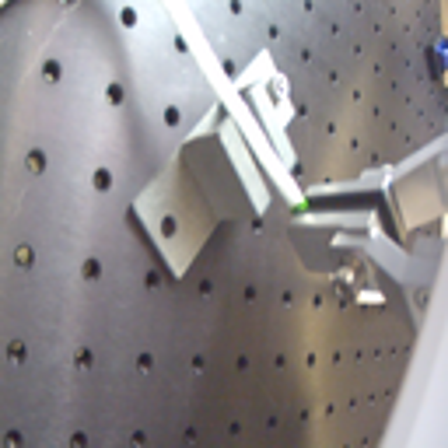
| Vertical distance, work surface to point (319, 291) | 0 in |
